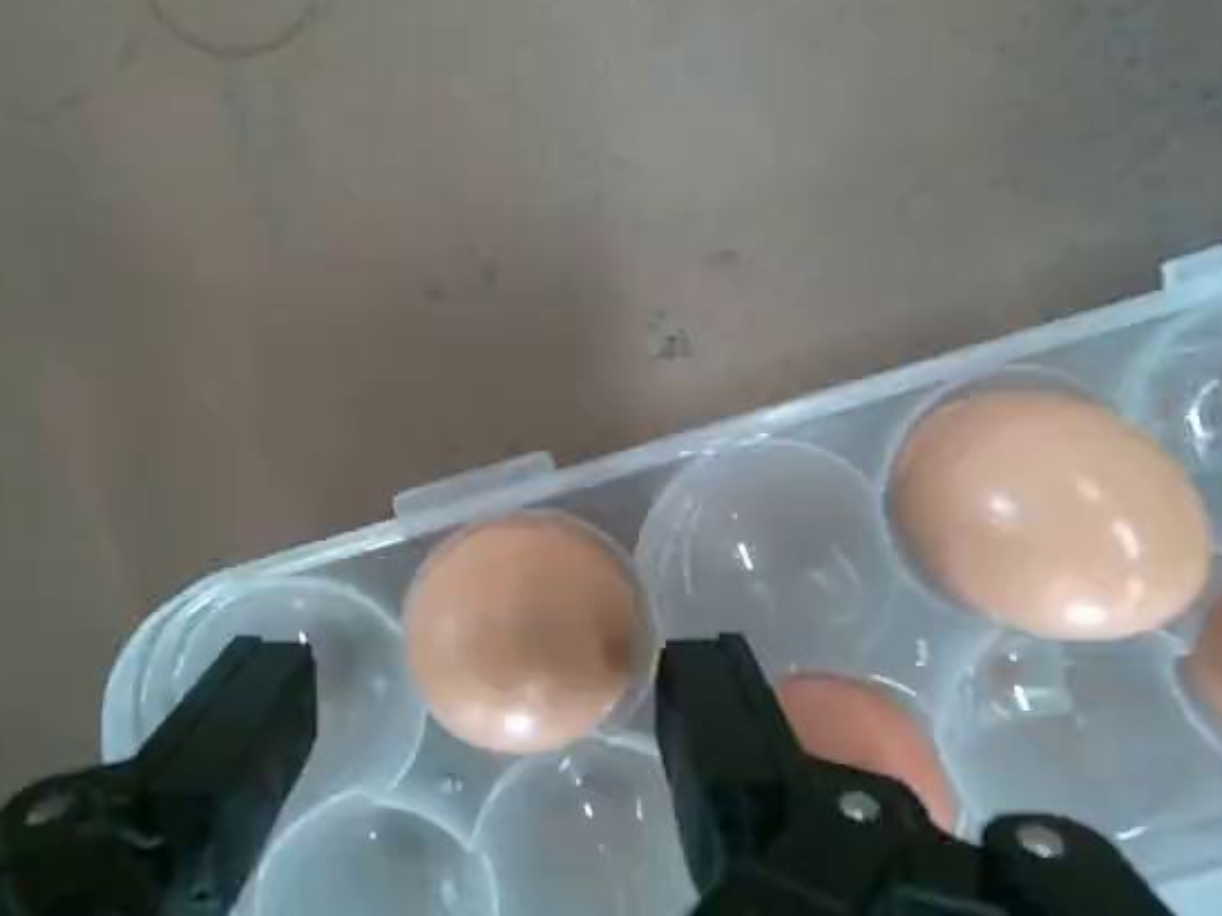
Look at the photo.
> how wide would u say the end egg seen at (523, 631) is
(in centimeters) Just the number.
4.4
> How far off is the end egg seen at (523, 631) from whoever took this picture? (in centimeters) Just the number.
14.6
